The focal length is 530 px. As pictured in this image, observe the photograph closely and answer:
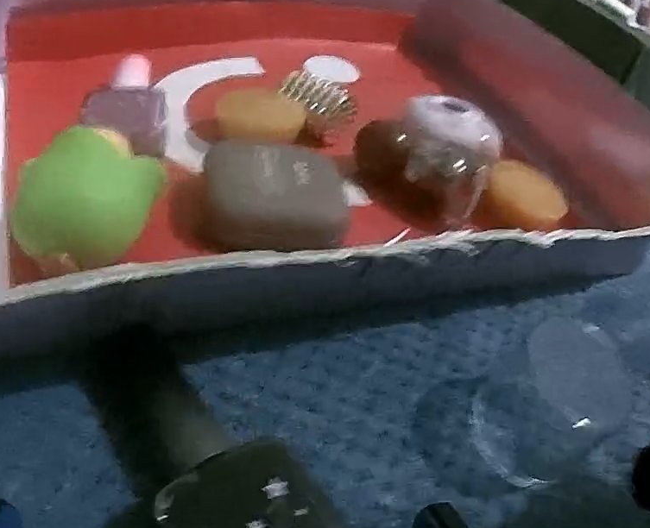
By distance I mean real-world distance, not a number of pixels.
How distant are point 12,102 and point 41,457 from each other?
0.627ft

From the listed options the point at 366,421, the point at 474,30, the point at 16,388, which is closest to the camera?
the point at 16,388

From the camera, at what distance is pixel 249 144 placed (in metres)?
0.187

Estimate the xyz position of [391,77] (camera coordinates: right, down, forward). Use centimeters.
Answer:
(4.5, -11.6, 31.7)

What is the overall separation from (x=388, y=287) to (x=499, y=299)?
2.40 inches

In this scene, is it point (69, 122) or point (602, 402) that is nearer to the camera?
point (602, 402)

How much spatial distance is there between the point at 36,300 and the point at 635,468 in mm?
147

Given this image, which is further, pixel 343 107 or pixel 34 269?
pixel 343 107

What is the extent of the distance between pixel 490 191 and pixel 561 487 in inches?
4.94

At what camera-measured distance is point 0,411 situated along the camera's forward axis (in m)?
0.113

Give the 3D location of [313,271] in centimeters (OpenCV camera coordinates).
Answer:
(-0.3, 0.2, 12.7)

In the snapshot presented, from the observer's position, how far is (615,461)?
0.154 m

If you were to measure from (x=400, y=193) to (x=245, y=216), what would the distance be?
0.270 feet

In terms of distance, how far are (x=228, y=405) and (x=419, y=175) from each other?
0.122 metres

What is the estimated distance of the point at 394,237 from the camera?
0.663 ft

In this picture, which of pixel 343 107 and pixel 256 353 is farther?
pixel 343 107

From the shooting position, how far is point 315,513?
0.324ft

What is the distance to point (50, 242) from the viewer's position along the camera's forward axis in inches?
5.15

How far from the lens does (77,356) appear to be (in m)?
0.131

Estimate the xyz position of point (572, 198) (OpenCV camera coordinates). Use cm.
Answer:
(13.8, -4.0, 27.2)

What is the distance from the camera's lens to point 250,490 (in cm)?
9.9

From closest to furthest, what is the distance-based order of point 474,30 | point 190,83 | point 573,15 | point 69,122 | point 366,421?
point 366,421, point 69,122, point 190,83, point 474,30, point 573,15

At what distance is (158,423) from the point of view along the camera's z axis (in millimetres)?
116
